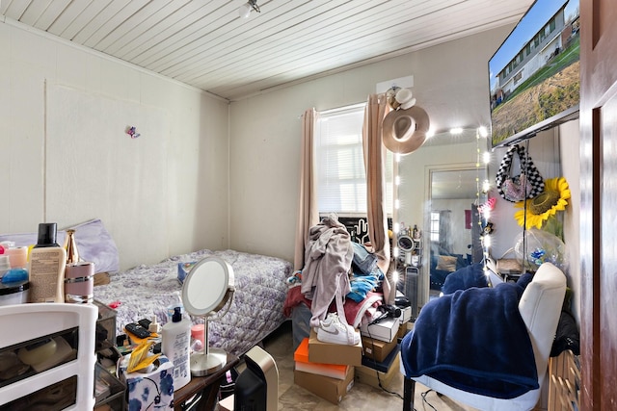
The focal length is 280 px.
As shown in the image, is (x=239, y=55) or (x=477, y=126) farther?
(x=239, y=55)

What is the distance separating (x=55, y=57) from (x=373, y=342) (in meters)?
3.35

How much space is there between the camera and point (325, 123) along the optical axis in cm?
298

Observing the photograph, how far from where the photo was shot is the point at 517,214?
69.1 inches

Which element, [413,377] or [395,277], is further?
[395,277]

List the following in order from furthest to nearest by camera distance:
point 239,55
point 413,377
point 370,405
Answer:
point 239,55
point 370,405
point 413,377

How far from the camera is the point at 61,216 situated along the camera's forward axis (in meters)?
2.30

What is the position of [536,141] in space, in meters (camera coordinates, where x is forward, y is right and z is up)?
(1.81, 1.50, 0.42)

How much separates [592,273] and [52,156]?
3216 mm

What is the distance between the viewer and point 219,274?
3.36 ft

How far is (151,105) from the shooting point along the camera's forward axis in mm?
2883

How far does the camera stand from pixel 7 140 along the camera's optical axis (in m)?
2.05

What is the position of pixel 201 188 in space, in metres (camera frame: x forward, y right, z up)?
(3.37, -1.31, 0.21)

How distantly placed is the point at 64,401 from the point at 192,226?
291 cm

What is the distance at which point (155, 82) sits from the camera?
2920mm

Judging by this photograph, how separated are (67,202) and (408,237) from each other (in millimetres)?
2921

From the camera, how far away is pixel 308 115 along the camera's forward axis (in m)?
2.90

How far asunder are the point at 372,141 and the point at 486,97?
91 cm

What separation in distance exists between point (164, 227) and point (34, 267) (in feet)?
7.89

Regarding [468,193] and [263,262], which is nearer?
[468,193]

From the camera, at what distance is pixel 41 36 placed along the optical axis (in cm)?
219

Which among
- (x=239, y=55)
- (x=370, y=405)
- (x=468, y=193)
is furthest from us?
(x=239, y=55)

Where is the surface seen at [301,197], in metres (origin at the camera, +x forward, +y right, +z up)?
(2.90, -0.08, 0.08)
